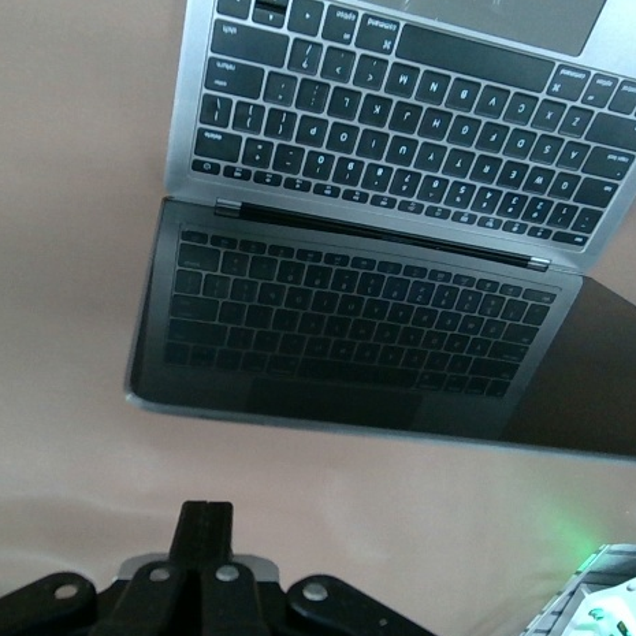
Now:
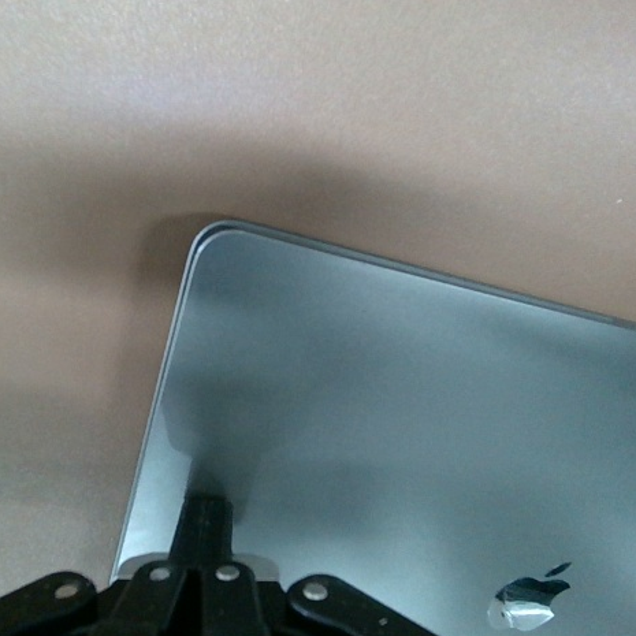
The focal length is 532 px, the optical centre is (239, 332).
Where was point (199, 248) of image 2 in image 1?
out of view
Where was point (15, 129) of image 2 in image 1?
out of view
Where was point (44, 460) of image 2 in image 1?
out of view
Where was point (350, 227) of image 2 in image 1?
out of view
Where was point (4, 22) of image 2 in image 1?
out of view
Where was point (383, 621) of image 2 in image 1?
on the gripper
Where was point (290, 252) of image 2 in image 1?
out of view
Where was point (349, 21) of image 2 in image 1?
out of view
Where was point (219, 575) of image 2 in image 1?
on the gripper
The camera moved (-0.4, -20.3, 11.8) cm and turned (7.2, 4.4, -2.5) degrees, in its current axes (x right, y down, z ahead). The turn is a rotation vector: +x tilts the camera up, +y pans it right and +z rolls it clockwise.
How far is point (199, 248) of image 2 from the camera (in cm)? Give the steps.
In image 1: out of view, so can't triangulate
Depth by eye ≈ 13.4 cm
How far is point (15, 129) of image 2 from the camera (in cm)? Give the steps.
In image 1: out of view, so can't triangulate
Depth by eye ≈ 12.1 cm
